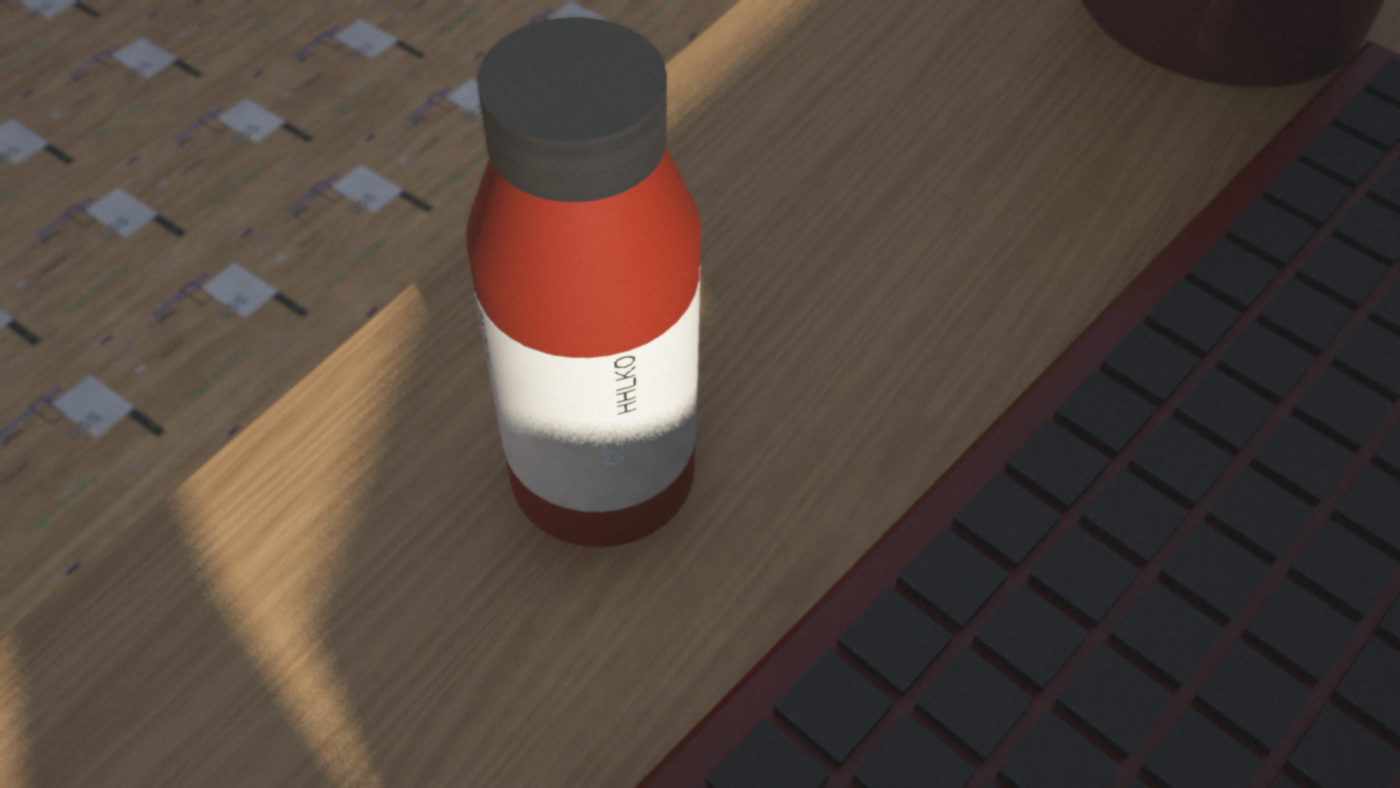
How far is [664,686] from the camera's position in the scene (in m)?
0.263

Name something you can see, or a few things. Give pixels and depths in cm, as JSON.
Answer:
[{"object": "bottle", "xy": [587, 280], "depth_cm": 21.6}]

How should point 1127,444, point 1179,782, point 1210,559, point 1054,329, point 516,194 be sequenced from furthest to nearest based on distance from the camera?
1. point 1054,329
2. point 1127,444
3. point 1210,559
4. point 1179,782
5. point 516,194

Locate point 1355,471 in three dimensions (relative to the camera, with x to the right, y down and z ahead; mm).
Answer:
(142, 17, 281)

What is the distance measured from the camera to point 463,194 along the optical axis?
1436 millimetres

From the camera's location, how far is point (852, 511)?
289 mm

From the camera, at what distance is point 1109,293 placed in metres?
0.329

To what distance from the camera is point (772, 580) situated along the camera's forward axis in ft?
0.912

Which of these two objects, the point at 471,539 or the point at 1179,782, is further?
the point at 471,539

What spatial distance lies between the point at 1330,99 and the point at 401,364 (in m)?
0.259

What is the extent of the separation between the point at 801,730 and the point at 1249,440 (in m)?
0.123

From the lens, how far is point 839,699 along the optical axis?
0.244m

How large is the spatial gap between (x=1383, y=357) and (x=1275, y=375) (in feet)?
0.088

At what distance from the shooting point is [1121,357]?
0.295 m

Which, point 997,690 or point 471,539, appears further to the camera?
point 471,539

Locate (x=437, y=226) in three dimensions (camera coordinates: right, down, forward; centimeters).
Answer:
(-28.6, -18.2, 140.6)

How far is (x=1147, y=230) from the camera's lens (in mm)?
342

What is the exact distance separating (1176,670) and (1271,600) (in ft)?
0.089
